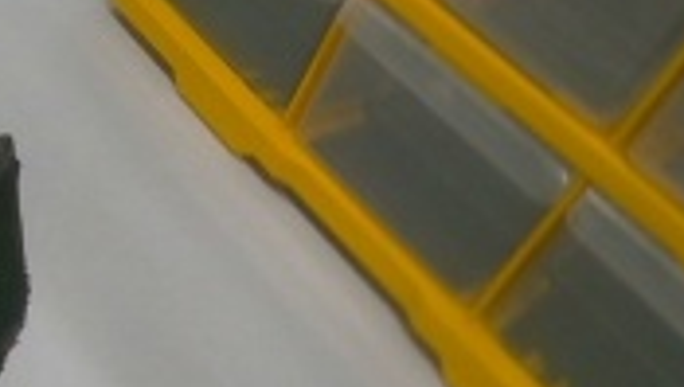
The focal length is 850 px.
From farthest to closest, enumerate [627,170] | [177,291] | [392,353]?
1. [392,353]
2. [177,291]
3. [627,170]

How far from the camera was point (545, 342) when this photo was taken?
0.34 m

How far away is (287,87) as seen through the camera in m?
0.39

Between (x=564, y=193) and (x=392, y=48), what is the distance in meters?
0.09

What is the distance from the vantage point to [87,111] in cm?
38.3

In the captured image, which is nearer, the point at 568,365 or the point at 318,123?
the point at 568,365

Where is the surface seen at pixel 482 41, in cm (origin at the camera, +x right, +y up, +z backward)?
(5.3, 5.8, -32.2)

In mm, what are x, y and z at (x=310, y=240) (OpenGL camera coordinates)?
(-14, -21, -385)

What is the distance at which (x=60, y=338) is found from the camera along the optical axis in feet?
0.95

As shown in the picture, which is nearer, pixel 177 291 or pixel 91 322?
pixel 91 322

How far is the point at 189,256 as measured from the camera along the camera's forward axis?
34.5cm

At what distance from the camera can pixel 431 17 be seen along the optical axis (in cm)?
32.9

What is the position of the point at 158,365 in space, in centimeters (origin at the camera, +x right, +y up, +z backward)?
(-6.5, -6.0, -30.0)

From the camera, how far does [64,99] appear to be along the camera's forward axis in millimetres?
380

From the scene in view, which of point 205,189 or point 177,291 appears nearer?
point 177,291

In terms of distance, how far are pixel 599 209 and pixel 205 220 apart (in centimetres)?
16.1

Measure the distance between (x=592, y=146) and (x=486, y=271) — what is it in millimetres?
71

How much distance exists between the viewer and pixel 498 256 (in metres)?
0.34

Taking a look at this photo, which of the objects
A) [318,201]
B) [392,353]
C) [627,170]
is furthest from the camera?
[318,201]

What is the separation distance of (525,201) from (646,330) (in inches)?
2.41

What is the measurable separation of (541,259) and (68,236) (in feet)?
0.59

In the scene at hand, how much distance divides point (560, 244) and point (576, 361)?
0.152 ft

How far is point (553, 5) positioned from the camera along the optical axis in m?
0.30
